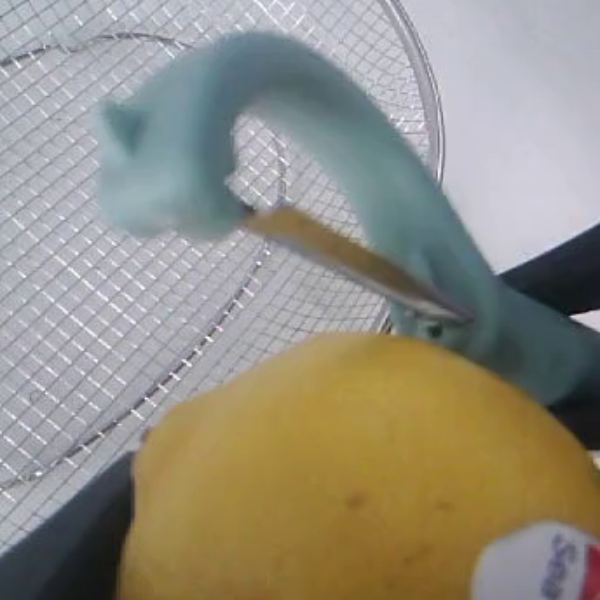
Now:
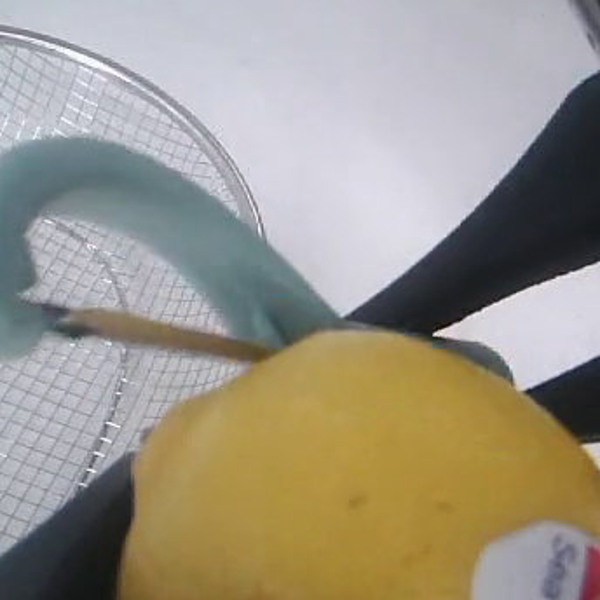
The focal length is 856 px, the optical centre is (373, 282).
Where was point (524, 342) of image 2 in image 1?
out of view
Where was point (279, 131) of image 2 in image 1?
[462, 53]
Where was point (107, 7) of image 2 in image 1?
out of view
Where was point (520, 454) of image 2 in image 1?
moved
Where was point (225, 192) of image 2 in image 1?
[415, 97]
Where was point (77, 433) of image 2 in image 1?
[211, 288]
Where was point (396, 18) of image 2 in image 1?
out of view
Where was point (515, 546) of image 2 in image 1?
moved
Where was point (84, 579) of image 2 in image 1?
on the gripper
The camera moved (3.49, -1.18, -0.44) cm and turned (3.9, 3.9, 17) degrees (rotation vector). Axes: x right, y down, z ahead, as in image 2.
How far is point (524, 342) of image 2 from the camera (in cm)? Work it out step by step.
Match in image 1: out of view, so can't triangulate
Depth by eye ≈ 46.0 cm
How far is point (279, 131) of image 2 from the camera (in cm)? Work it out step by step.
Match in image 1: (462, 53)
Lens distortion: small
With the camera's turn undone = (462, 53) rotated by (-3.9, -3.9, -17) degrees = (342, 107)
Shift in x = 342 − 279 = 63 px
Pixels from centre = 342 − 373 = -31 px
Depth = (focal length × move right − pixels from centre × move ahead) / shift = (856 × 3.49 − (-31) × (-0.44)) / 63 = (2987.44 − 13.64) / 63 = 2973.8 / 63 = 47.2 cm
